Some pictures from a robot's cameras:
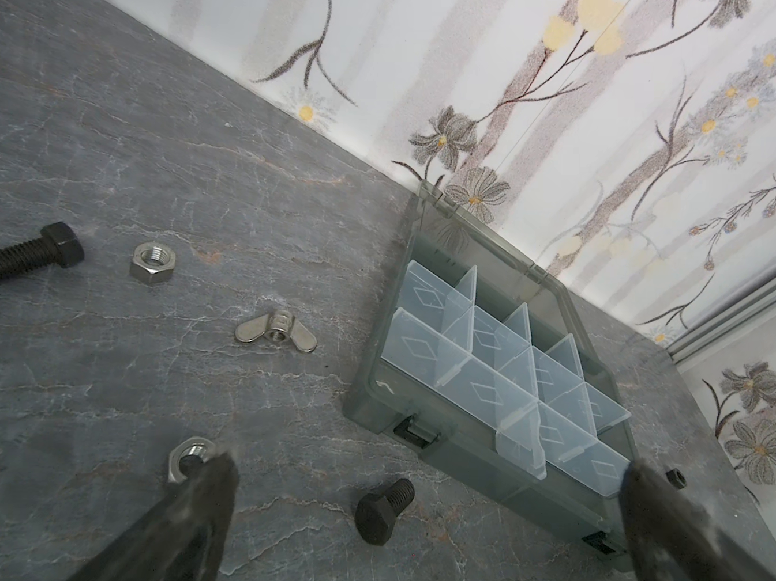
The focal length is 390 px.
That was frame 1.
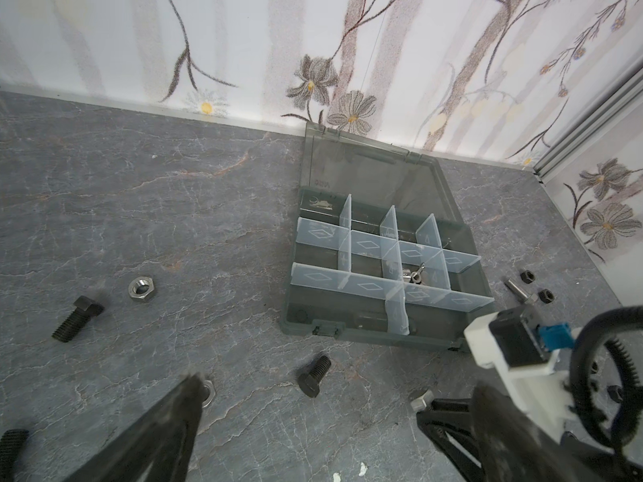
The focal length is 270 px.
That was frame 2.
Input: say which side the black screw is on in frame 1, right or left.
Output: left
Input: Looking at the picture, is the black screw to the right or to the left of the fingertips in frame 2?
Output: left
